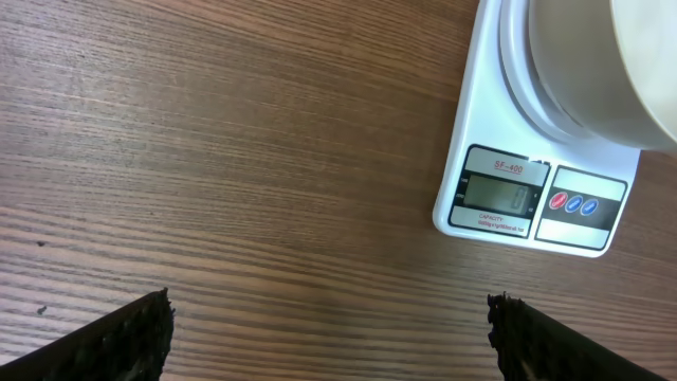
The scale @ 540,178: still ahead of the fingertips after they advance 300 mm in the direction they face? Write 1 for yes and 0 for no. 0
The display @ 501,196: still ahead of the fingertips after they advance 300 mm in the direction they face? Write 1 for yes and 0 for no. 0
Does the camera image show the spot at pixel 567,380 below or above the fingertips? below
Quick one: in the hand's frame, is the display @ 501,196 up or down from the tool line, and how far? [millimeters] 32 down
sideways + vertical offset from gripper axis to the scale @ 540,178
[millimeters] 139 right, 23 down
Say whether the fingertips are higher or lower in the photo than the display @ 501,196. lower
